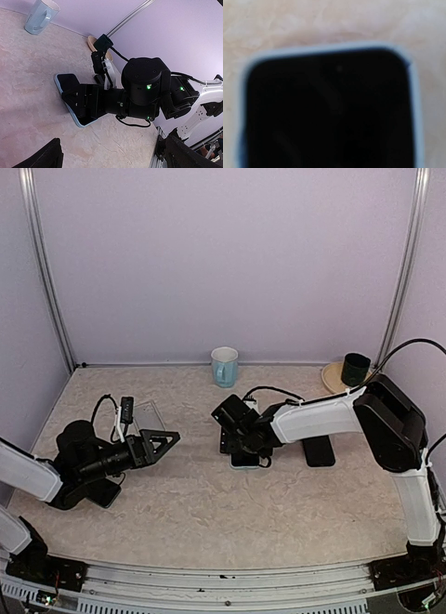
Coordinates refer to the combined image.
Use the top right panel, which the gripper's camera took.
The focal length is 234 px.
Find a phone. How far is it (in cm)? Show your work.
Location: (326, 120)
Opposite edges: (238, 113), (421, 113)
Span in the image = 421 − 238 = 183 px
Physical span ≈ 8.9 cm
Depth = focal length × physical span ÷ span in the image = 234 × 8.9 ÷ 183 = 11.4 cm
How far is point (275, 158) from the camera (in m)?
0.10
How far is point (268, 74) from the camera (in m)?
0.11
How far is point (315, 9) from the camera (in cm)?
12.4
